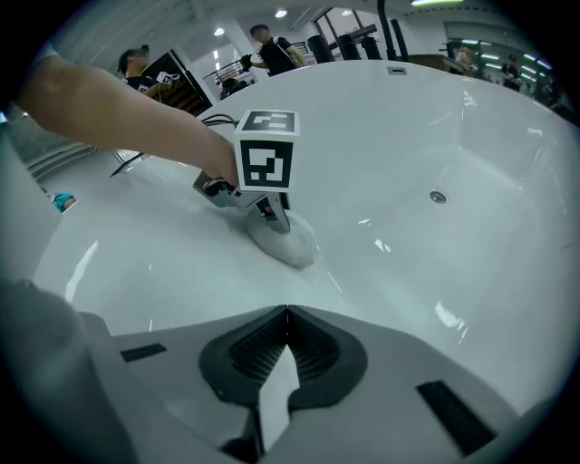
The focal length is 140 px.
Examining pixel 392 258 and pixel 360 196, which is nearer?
pixel 392 258

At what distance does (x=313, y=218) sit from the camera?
392mm

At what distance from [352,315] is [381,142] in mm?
467

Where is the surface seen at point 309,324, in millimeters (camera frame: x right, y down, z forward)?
(12, 52, 74)

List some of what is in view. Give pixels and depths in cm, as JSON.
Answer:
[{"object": "cloth", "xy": [287, 241], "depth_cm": 27.8}]

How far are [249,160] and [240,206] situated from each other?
0.085m

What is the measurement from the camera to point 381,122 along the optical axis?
0.270 m

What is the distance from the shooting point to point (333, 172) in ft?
1.074

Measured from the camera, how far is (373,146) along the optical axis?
307 millimetres

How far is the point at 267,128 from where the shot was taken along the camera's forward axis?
0.113 metres

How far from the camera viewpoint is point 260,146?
0.384 ft

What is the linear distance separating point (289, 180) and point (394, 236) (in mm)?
362

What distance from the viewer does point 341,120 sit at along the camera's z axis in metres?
0.256

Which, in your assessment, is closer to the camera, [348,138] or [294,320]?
[294,320]

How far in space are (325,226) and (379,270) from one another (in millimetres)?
195

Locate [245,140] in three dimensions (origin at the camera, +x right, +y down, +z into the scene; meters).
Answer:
(-0.043, -0.094, 0.113)

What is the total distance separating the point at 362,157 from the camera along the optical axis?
319 mm

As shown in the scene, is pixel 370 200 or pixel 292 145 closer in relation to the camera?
pixel 292 145
